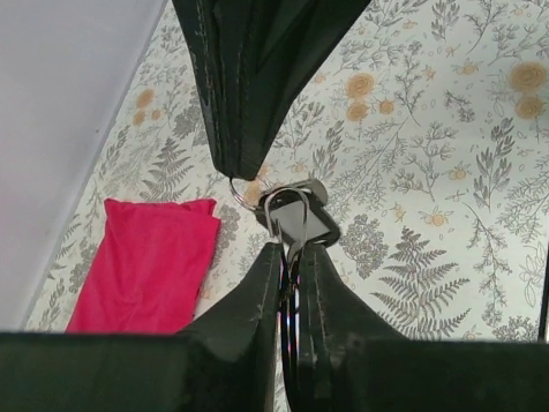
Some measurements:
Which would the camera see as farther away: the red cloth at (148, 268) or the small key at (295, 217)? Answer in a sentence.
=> The red cloth lies farther out.
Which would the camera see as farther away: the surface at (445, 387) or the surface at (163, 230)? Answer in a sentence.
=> The surface at (163, 230) lies farther out.
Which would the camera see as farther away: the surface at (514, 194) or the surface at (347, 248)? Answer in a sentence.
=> The surface at (347, 248) lies farther out.
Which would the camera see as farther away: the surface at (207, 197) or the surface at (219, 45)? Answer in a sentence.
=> The surface at (207, 197) lies farther out.
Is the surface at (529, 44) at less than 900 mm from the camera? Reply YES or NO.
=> YES.
